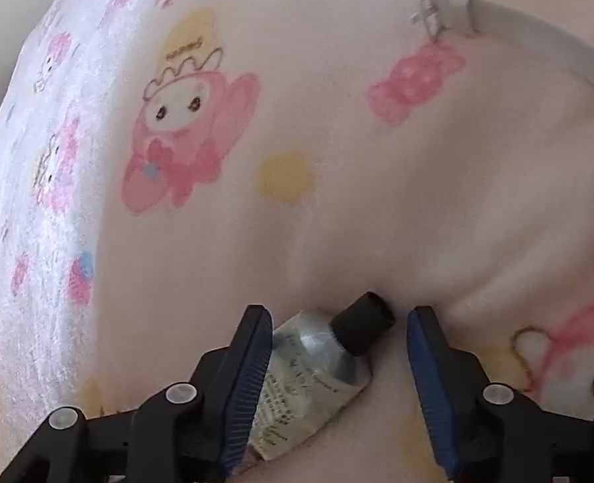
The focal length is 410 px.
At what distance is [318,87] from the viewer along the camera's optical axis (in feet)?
0.421

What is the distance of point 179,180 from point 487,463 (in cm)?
14.6

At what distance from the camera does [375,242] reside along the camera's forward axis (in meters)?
0.112

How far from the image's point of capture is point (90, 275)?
0.641ft

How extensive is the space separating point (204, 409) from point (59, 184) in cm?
23.1

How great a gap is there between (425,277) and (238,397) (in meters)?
0.055

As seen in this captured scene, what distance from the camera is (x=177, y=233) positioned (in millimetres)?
158

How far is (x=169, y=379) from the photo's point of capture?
0.502 feet

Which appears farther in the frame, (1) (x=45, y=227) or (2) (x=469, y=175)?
(1) (x=45, y=227)

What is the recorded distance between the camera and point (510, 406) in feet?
0.221

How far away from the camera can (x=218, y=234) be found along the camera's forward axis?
145 millimetres

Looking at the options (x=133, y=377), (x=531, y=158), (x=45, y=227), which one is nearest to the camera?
(x=531, y=158)

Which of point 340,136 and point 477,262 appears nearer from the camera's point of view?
point 477,262

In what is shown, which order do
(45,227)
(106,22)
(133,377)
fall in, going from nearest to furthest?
(133,377), (45,227), (106,22)

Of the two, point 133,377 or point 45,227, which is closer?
point 133,377

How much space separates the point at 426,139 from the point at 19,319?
0.287 meters

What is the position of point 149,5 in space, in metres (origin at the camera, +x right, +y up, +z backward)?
(-0.104, 0.155, -0.229)

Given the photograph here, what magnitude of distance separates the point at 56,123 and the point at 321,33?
254mm

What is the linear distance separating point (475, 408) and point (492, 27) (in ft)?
0.333

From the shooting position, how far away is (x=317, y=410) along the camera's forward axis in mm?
110

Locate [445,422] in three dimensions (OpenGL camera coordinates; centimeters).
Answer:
(2.9, -3.7, -7.1)

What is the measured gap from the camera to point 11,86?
1.702 ft

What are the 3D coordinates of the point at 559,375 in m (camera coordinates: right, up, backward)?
(0.060, -0.033, -0.078)
